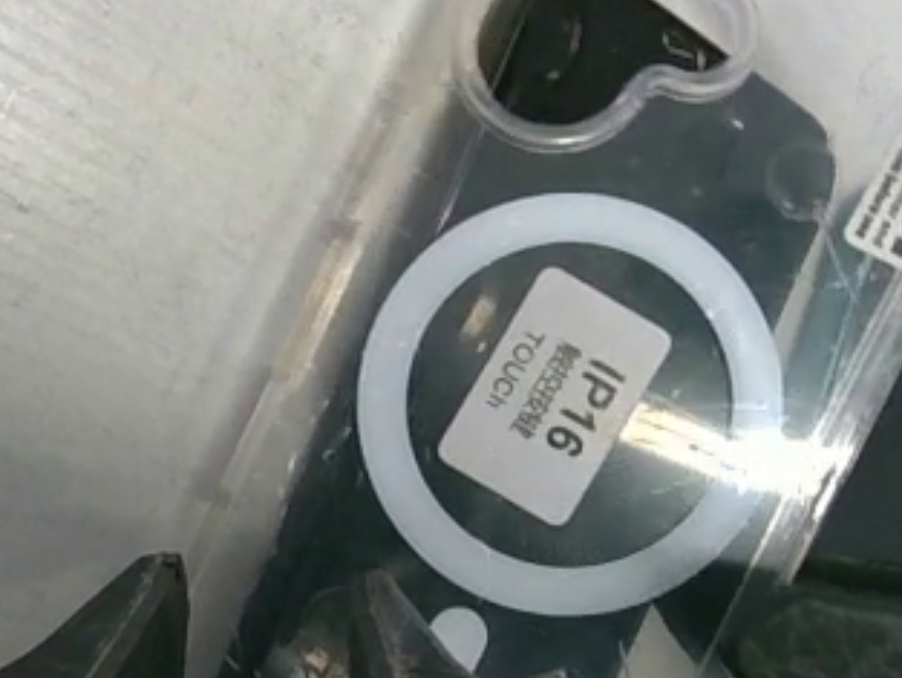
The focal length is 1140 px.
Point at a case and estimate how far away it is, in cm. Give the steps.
Pixel: (646, 223)
Opposite edges: (317, 268), (818, 515)
Size in pixels = √((818 − 317)² + (515 − 268)²) = 559 px
True size ≈ 8.8 cm
Distance from the camera = focal length × true size ÷ size in pixels = 1140 × 8.8 ÷ 559 = 17.9 cm
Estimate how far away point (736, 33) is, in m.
0.171
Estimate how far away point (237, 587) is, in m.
0.166
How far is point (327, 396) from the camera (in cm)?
16.6
